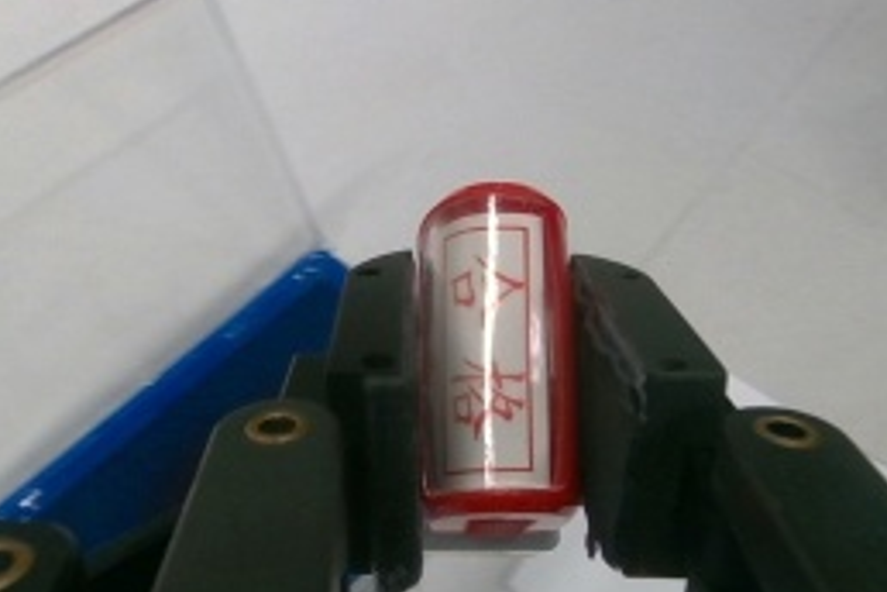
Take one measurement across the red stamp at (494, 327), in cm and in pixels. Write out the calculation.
Actual size ≈ 4.8 cm
Endpoints: (490, 183), (501, 531)
Size in the image = √((501 - 490)² + (531 - 183)²) = 348 px
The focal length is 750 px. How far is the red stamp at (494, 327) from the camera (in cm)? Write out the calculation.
Depth = focal length · actual size / size in the image = 750 · 4.8 / 348 = 10.3 cm
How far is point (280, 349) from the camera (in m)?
0.22
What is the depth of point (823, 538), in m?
0.07
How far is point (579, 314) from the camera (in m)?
0.10
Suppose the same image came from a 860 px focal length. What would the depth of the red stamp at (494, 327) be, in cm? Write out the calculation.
Depth = focal length · actual size / size in the image = 860 · 4.8 / 348 = 11.9 cm
